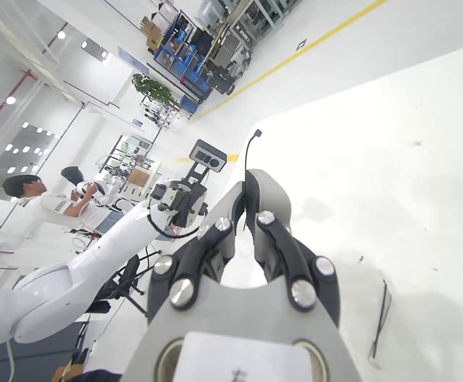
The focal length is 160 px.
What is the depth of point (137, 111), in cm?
583.7
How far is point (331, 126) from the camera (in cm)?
40.9
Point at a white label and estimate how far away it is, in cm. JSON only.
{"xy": [238, 355], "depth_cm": 4.6}
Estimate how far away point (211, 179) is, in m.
2.49
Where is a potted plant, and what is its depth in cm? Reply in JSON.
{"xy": [154, 90], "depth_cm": 484.5}
